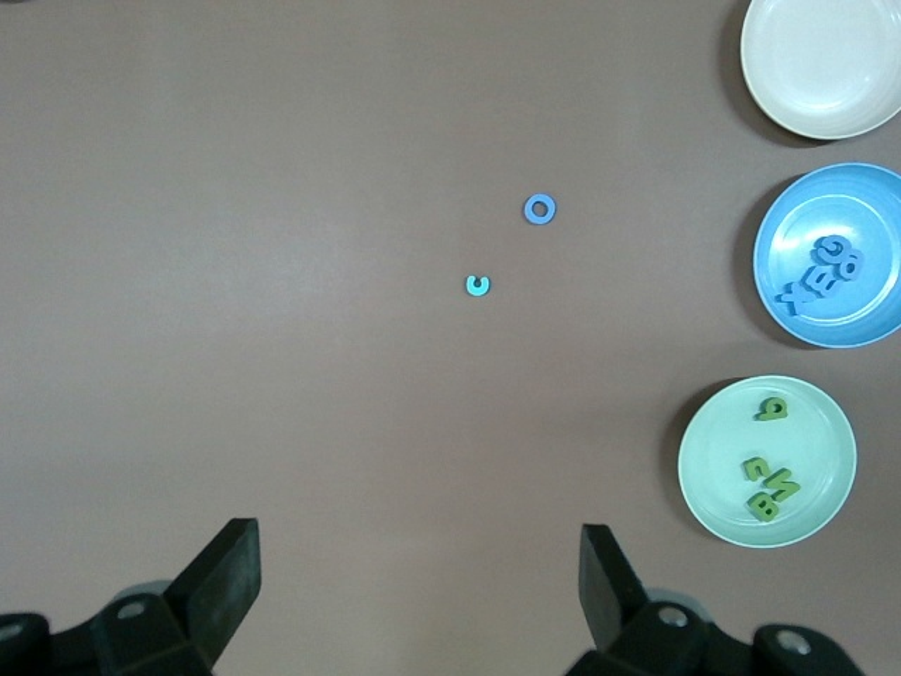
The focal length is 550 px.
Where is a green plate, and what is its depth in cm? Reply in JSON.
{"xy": [767, 454], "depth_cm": 62.2}
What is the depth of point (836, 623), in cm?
64.5
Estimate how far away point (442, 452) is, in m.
0.638
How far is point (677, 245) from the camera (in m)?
0.610
